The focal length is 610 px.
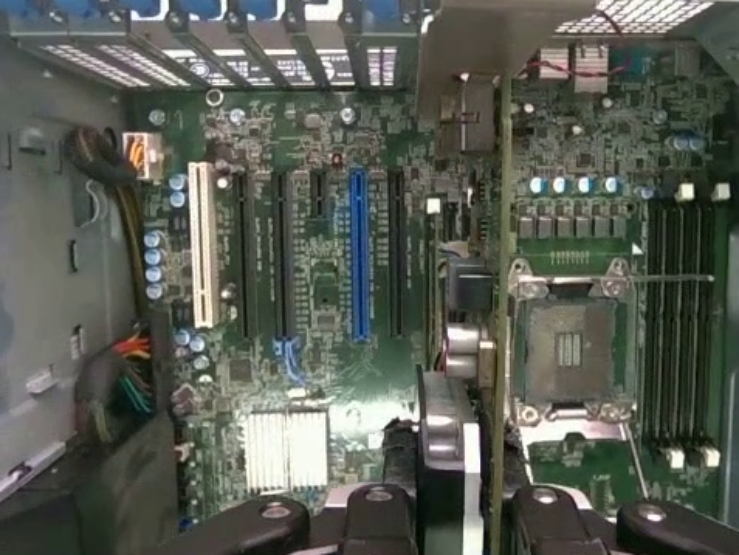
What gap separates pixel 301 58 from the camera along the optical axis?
0.257m

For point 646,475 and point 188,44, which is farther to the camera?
point 646,475

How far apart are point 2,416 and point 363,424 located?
6.87 inches

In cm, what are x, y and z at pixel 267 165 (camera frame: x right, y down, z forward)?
(-5.4, -6.0, 32.9)

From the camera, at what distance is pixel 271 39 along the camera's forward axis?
230mm

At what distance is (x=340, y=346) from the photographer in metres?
0.338

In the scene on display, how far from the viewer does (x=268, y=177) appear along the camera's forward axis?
33.0 centimetres

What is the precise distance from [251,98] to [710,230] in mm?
260

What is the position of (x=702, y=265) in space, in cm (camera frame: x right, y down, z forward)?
(18.7, -0.6, 32.7)

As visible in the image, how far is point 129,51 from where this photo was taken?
24.5 centimetres

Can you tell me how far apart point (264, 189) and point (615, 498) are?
0.264 meters

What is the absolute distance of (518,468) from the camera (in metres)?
0.122

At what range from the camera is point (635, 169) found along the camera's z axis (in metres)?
0.323

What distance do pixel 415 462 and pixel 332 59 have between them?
188 mm

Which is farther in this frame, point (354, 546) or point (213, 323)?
point (213, 323)

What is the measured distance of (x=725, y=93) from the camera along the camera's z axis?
0.318m

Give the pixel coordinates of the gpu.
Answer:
(502, 268)

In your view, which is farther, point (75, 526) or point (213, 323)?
point (213, 323)
